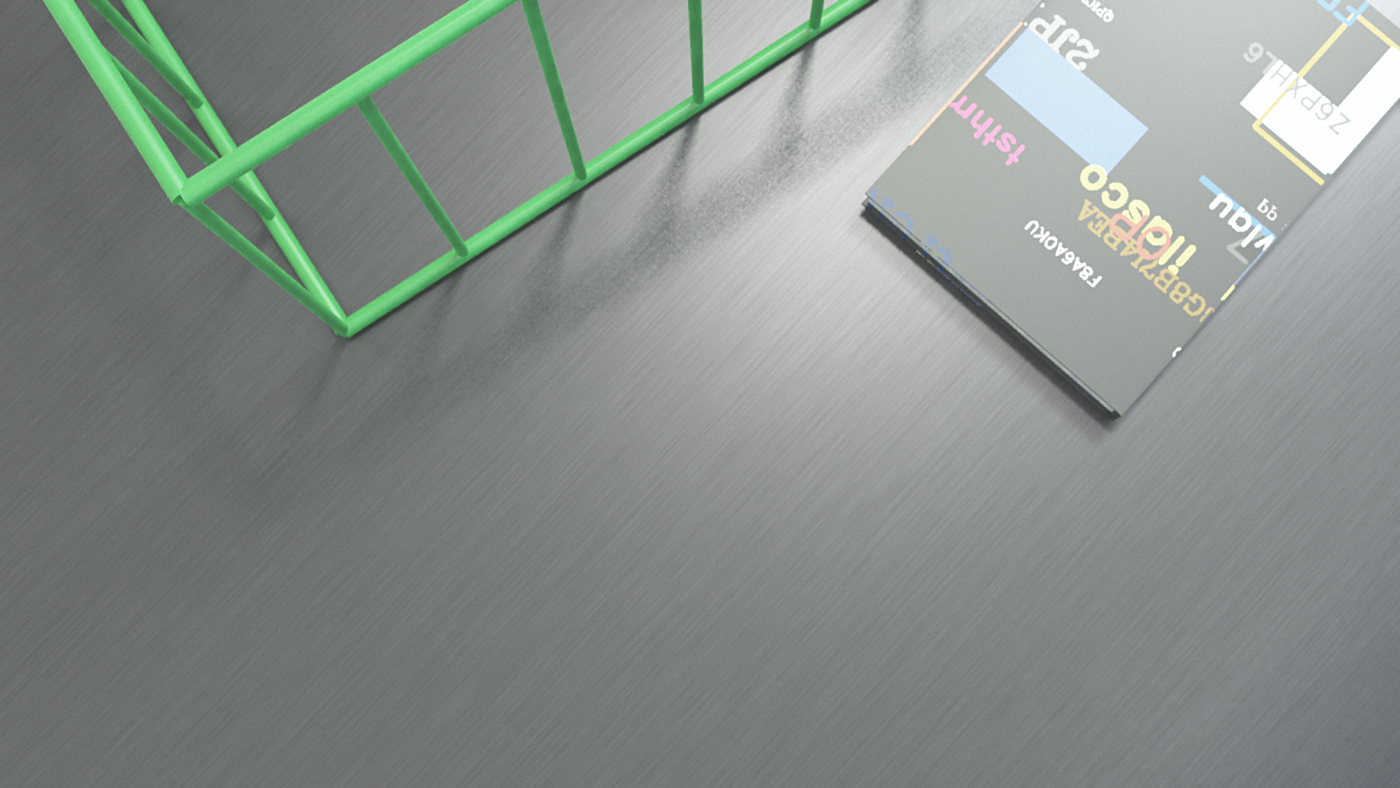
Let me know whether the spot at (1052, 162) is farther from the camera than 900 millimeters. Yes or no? No.
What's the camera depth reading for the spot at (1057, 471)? Approx. 615 millimeters.
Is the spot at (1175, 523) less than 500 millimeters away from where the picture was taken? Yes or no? No.
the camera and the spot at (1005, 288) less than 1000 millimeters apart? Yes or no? Yes.
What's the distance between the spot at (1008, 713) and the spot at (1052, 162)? Approx. 196 millimeters.
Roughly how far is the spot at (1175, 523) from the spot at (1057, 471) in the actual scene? Approx. 45 millimeters.
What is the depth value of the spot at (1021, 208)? Approx. 614 millimeters.
